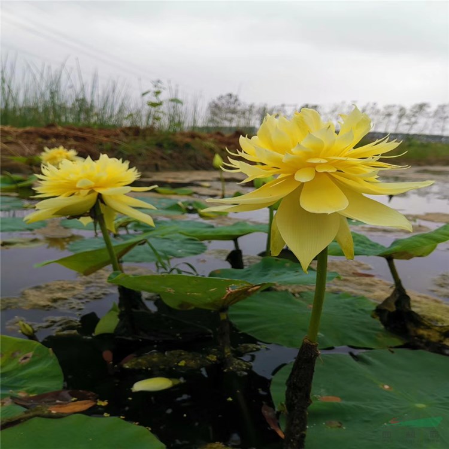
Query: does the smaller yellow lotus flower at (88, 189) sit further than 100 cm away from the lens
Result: no
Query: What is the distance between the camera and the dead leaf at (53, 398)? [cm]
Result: 57.4 cm
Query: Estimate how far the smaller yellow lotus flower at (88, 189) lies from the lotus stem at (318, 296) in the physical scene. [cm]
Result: 32.5 cm
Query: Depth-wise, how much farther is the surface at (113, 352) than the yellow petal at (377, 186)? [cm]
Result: 17.8 cm
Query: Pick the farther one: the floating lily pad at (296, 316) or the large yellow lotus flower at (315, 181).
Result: the floating lily pad
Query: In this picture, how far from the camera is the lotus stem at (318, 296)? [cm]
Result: 46.7 cm
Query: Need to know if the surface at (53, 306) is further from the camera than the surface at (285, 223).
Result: yes
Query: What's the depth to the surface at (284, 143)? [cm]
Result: 48.0 cm
